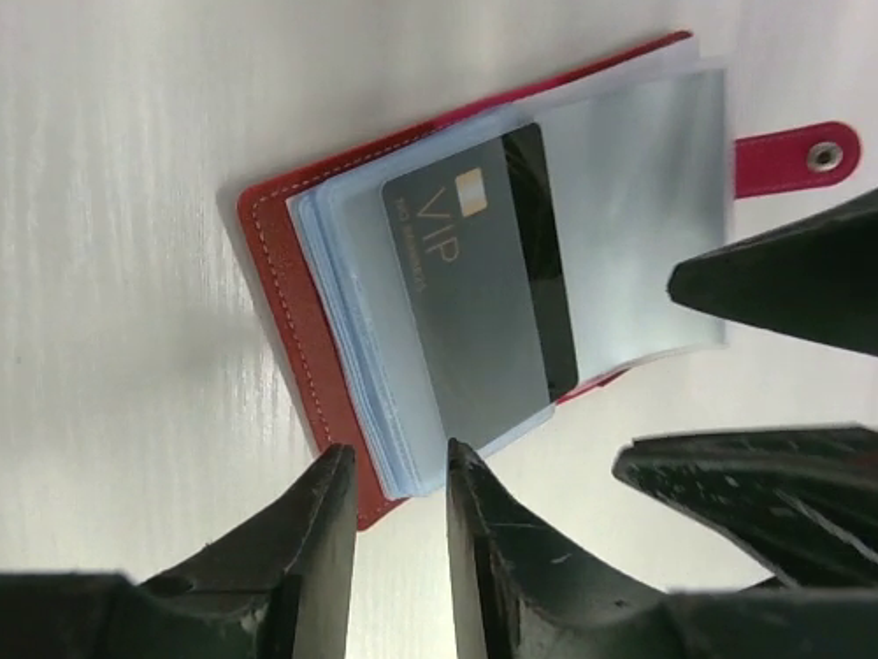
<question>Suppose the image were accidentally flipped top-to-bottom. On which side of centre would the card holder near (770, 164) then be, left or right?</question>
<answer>right</answer>
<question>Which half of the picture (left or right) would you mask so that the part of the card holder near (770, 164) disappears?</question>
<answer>right</answer>
